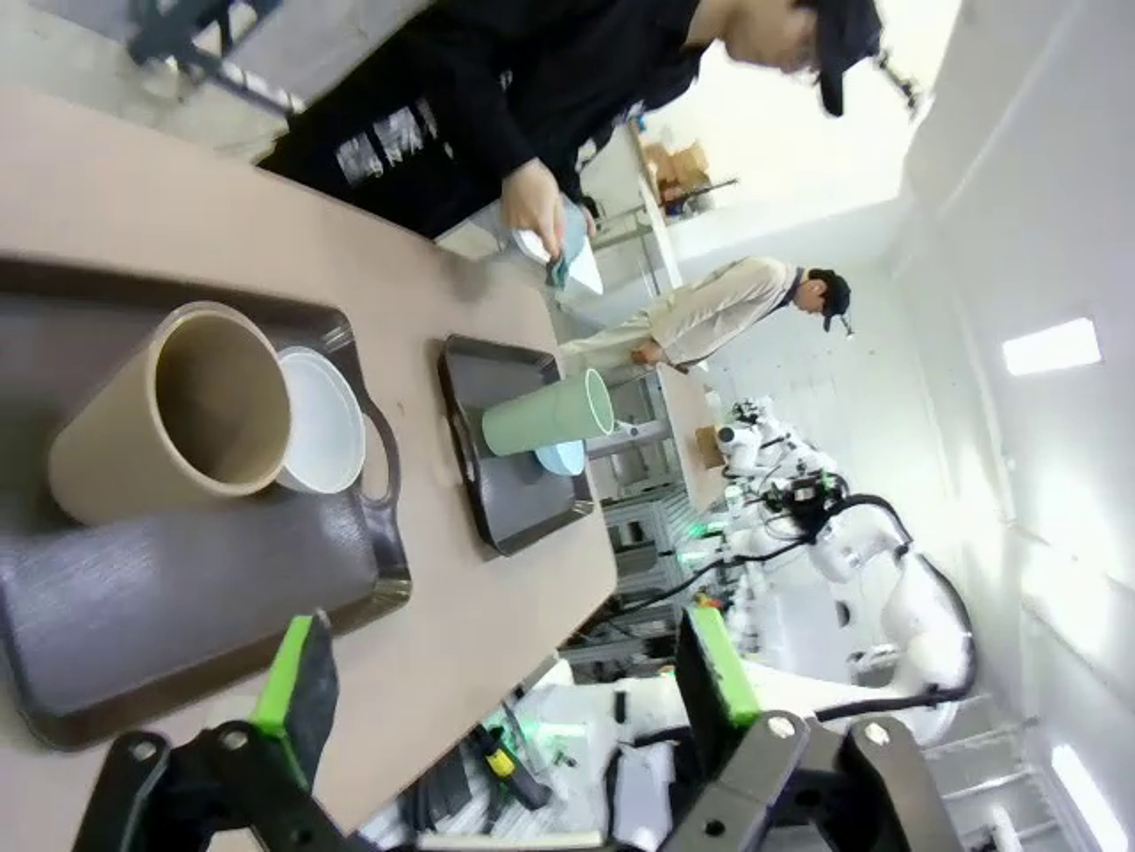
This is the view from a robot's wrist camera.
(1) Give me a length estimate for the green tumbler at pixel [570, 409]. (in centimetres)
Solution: 17
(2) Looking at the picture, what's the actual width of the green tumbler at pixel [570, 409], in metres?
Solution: 0.07
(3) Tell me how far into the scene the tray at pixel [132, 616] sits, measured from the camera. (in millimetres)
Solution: 334
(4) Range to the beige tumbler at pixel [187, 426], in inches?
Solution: 13
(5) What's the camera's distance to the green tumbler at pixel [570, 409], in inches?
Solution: 31
